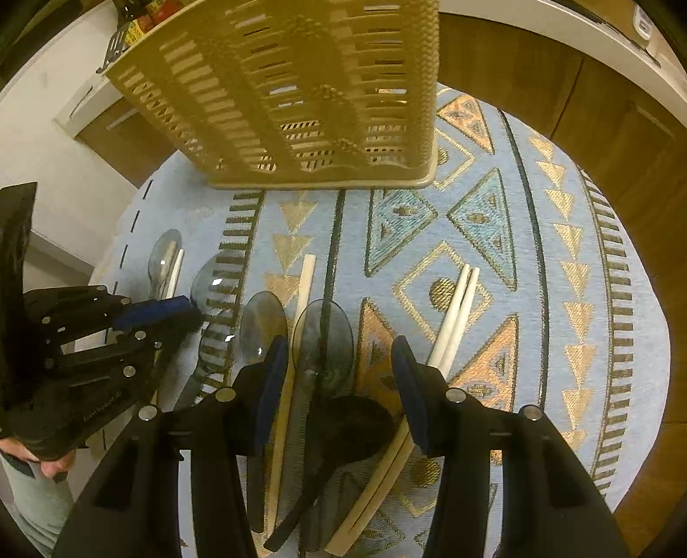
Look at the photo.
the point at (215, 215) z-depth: 0.20 m
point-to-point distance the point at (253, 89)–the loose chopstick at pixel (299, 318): 0.13 m
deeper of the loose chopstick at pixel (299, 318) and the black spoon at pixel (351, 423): the loose chopstick
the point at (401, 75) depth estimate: 0.09 m
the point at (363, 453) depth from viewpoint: 0.13 m
